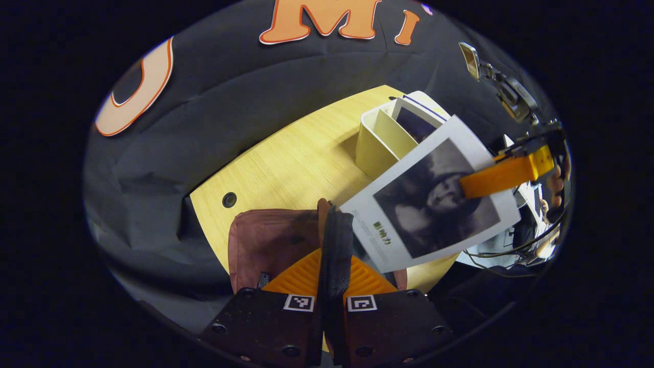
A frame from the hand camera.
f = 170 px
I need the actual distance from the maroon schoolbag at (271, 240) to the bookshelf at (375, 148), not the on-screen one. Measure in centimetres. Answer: Estimated: 34.3 centimetres.
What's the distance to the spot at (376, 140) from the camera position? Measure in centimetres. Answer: About 34.3 centimetres from the camera.
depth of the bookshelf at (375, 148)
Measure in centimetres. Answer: Roughly 36.5 centimetres.
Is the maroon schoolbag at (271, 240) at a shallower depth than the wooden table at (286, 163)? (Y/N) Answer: Y.
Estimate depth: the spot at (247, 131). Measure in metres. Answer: Maybe 0.431 metres.
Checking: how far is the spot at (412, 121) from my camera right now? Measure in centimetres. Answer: About 34.8 centimetres from the camera.
